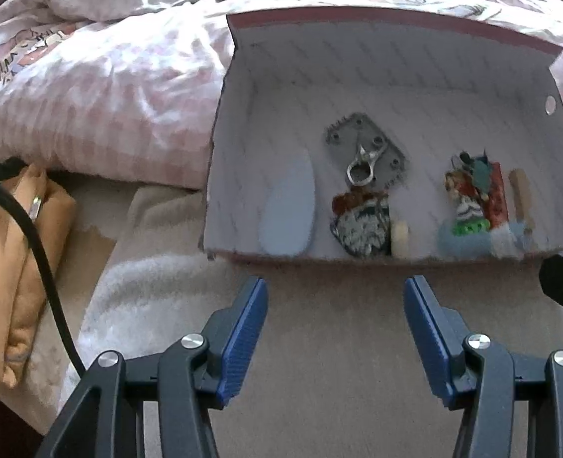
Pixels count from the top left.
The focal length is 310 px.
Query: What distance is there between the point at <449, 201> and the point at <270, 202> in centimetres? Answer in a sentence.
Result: The point at <270, 202> lies at a distance from the point at <449, 201> of about 14.1 centimetres.
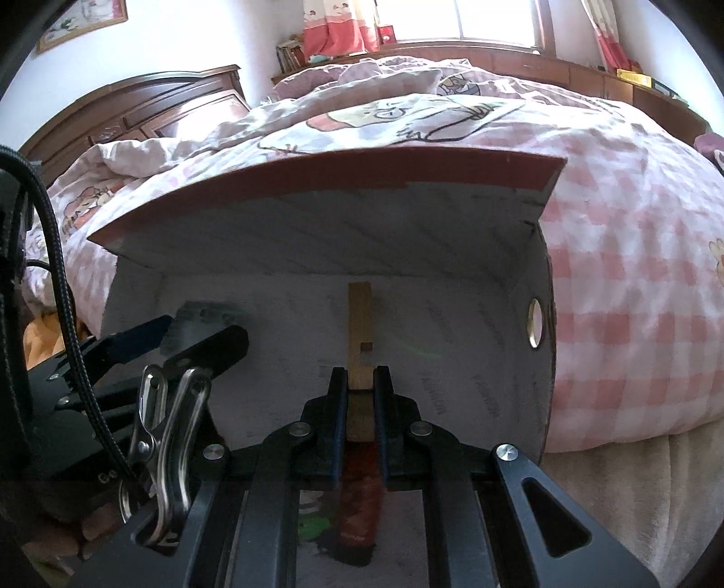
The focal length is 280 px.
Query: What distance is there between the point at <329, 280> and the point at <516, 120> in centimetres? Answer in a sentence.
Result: The point at <516, 120> lies at a distance from the point at <329, 280> of about 20.4 centimetres.
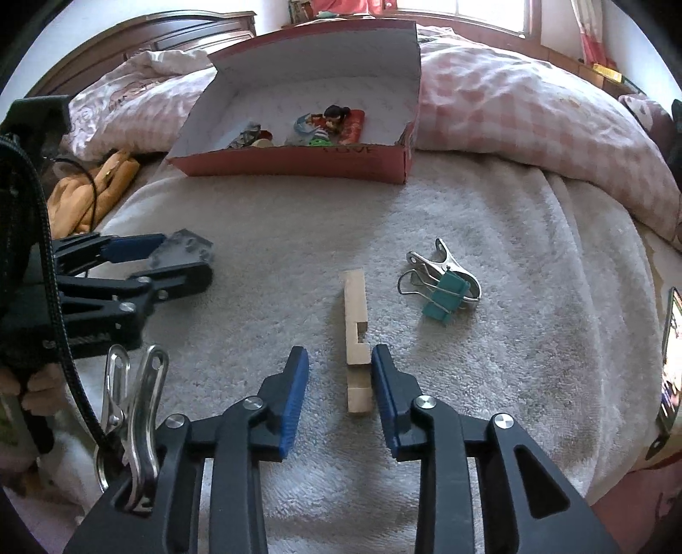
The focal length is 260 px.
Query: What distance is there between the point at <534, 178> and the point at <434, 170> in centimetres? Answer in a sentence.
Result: The point at <434, 170> lies at a distance from the point at <534, 178> of about 10.7 centimetres.
